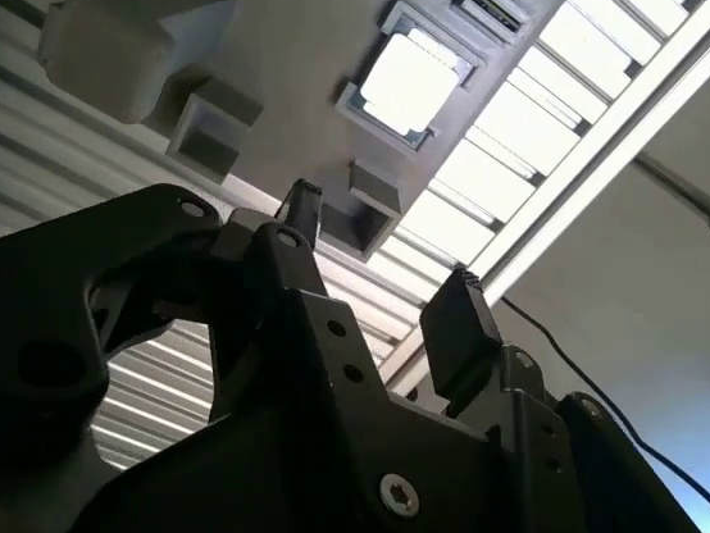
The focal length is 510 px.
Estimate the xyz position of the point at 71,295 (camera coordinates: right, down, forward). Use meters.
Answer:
(-0.040, 0.004, 0.072)

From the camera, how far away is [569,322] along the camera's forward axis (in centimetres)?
143.9

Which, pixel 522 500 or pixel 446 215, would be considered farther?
pixel 446 215

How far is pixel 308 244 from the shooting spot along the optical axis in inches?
4.36

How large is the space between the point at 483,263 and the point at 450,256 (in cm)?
2.4

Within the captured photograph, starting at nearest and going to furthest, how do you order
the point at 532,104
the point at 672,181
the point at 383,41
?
1. the point at 383,41
2. the point at 532,104
3. the point at 672,181

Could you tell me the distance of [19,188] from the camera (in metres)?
0.324

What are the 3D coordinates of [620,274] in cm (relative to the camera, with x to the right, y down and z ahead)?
(72.1, 2.2, 135.1)

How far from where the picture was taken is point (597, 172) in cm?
31.4

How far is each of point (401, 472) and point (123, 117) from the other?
0.459 feet

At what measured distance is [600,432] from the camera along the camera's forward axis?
0.100 m

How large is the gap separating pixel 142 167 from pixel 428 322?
24.0 cm

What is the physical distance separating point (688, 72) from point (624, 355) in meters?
1.427

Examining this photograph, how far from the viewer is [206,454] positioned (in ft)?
0.217

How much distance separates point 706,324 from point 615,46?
1489mm

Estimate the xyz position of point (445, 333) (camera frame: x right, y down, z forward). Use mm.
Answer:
(25, 19, 140)

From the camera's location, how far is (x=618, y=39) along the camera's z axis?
27.6 cm

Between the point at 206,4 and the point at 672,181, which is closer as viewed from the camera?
the point at 206,4

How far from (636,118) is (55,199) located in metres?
0.366

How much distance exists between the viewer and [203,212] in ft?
0.338

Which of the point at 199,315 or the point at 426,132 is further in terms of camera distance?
the point at 426,132

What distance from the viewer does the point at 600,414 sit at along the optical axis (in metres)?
0.106

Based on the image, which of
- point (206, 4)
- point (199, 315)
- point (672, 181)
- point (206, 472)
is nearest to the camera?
point (206, 472)
